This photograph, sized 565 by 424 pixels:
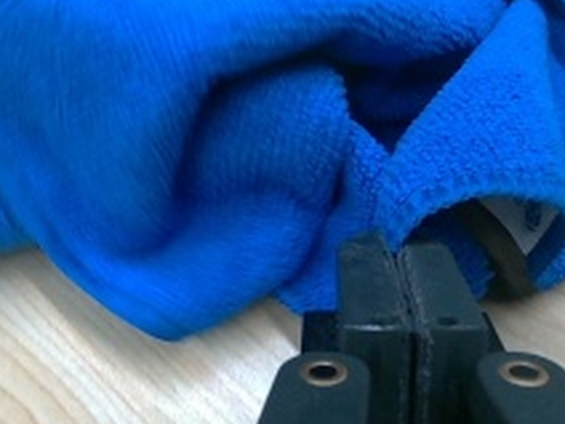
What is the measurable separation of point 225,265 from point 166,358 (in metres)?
0.028

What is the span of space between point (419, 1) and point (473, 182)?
0.043m

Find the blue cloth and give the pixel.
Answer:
[214, 124]

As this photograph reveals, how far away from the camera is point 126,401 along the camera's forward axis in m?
0.137

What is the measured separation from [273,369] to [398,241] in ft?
0.171

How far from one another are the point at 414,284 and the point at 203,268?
0.212 feet

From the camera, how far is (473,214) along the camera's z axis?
0.391 feet

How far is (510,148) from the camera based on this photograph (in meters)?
0.095

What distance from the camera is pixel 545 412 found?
0.059 m

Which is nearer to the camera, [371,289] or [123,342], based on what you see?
[371,289]

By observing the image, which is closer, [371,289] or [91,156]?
[371,289]

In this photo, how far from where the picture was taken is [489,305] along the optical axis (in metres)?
0.137

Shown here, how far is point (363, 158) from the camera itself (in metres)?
0.117

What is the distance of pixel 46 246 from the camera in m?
0.141

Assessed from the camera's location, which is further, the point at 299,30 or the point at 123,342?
the point at 123,342

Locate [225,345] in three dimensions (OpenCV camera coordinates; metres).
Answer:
(-0.014, 0.033, 0.143)

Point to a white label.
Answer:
[521,220]

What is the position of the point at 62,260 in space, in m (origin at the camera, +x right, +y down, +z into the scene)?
(-0.051, 0.011, 0.140)

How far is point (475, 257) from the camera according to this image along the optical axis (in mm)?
125
